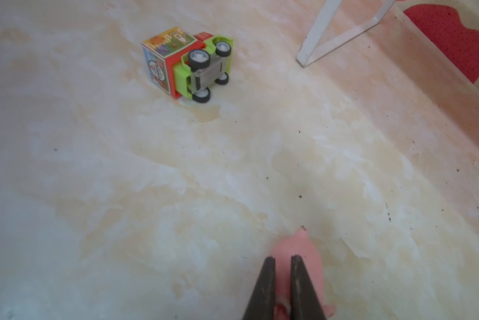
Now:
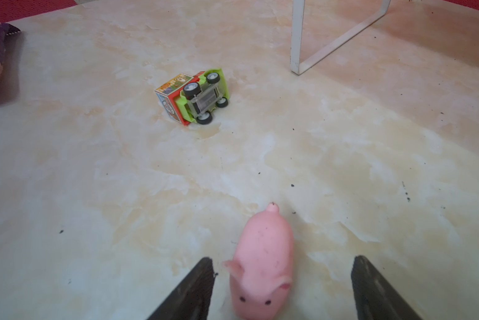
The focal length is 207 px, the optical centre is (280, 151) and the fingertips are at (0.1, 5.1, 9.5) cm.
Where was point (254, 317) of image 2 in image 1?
out of view
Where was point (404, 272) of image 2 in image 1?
[385, 285]
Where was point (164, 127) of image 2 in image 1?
[144, 93]
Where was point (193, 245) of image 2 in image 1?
[198, 261]
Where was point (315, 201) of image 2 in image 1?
[320, 216]
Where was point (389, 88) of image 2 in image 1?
[378, 107]
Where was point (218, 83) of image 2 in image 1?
[227, 57]
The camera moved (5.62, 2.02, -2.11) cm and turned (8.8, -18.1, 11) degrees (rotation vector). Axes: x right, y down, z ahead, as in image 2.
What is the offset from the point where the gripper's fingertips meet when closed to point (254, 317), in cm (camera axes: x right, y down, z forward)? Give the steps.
Match in image 1: out of view, so can't triangulate
Depth: about 9.4 cm
Right of the camera: about -1.2 cm
Down from the camera: about 7.0 cm
From the fingertips = (right, down, depth) - fingertips = (-1.2, 7.0, 9.4) - (0.1, 5.1, 9.5) = (-1.3, 1.9, -0.1) cm
Between the fingers? maybe
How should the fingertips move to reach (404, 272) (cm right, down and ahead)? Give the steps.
Match in image 1: (385, 285)
Lens distortion: small
Without the rotation = (385, 285) rotated by (-8.8, 18.1, -11) degrees = (556, 348)
Disparity in x = 556 - 404 = 152 px
Pixels from centre = 556 - 280 = 276 px
Depth = (focal length * move right - pixels from centre * move ahead) / disparity = (207 * 5.62 - 276 * (-2.11)) / 152 = (1163.34 - (-582.36)) / 152 = 1745.7 / 152 = 11.5 cm
Right of the camera: about 6.9 cm
Down from the camera: about 6.3 cm
From the fingertips = (right, down, depth) - fingertips = (6.9, 6.3, 11.5) - (0.1, 5.1, 9.5) = (6.8, 1.2, 2.0) cm
Between the fingers? no
